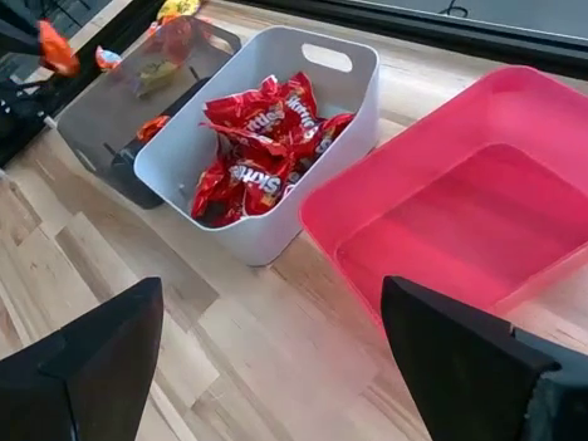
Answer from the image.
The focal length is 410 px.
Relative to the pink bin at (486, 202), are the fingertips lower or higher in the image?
lower
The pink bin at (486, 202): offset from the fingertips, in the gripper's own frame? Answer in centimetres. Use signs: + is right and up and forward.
17.4, -3.6, 19.4
